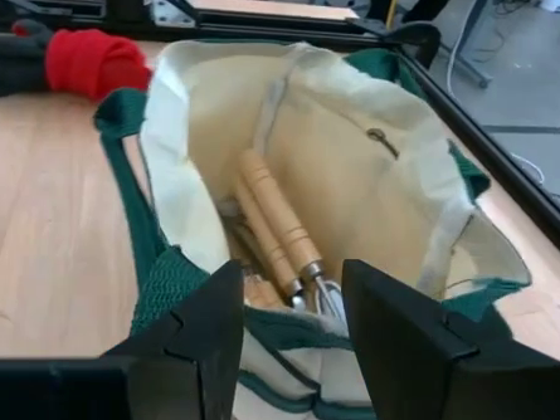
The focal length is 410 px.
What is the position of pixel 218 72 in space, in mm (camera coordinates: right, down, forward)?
(-37, -81, 238)

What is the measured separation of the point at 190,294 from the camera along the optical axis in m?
0.08

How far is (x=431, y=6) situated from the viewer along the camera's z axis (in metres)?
2.66

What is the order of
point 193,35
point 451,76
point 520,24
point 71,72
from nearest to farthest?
point 71,72 → point 193,35 → point 451,76 → point 520,24

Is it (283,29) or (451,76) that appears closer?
(283,29)

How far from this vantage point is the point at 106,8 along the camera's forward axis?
1.561 feet

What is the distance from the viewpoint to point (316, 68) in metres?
0.24

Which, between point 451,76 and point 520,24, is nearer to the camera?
point 451,76

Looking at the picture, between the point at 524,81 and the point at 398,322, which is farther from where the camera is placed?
the point at 524,81

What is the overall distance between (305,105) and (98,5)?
0.40 meters

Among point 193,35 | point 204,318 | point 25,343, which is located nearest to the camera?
point 204,318

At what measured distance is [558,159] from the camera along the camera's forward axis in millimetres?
2307

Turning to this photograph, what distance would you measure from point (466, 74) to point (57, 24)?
3025 mm

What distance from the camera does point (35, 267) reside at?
0.25 metres

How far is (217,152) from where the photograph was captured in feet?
0.87

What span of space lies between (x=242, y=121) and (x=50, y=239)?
6.06 inches

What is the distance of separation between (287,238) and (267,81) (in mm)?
96

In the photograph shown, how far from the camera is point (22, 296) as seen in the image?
23.7 cm

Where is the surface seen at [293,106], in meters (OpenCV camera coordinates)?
(0.008, -0.063, 0.250)

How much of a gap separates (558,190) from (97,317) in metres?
2.36

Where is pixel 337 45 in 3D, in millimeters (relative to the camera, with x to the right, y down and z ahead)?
(81, -233, 583)

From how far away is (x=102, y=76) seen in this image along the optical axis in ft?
1.21

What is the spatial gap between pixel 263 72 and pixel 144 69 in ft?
0.65
